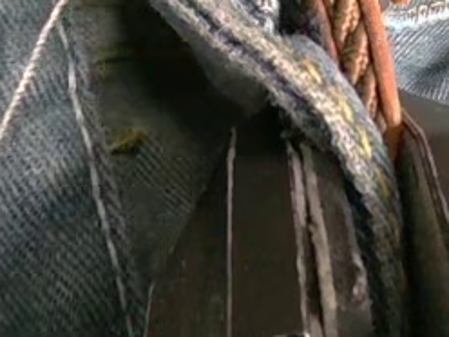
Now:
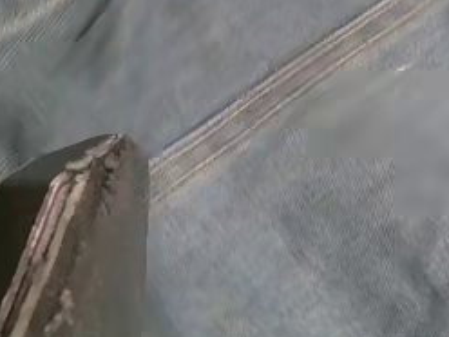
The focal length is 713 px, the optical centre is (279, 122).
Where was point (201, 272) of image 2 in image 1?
out of view
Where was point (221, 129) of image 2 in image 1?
out of view
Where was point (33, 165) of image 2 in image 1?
on the gripper
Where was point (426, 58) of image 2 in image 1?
out of view
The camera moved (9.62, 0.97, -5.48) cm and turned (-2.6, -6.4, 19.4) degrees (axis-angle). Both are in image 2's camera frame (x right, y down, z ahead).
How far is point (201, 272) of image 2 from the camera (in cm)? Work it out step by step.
Same point in image 1: out of view, so can't triangulate
Depth by eye ≈ 19.8 cm
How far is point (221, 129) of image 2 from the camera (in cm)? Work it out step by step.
Same point in image 1: out of view, so can't triangulate
Depth by eye ≈ 20.4 cm
